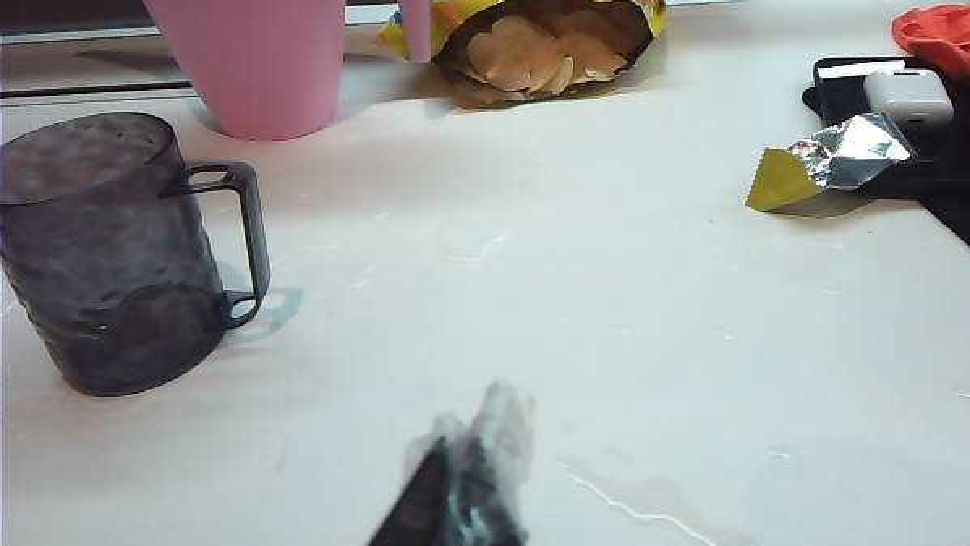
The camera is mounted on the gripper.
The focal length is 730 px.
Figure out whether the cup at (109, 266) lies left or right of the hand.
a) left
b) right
a)
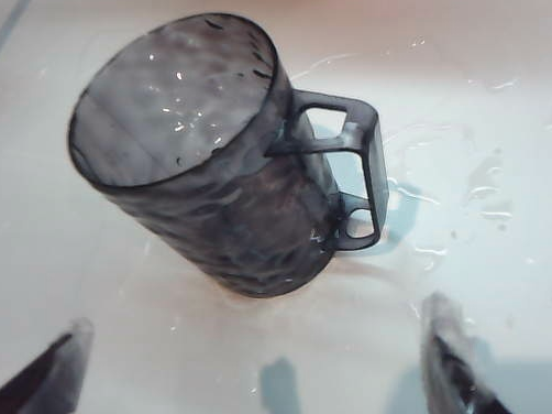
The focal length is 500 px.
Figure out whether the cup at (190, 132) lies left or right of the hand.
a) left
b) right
a)
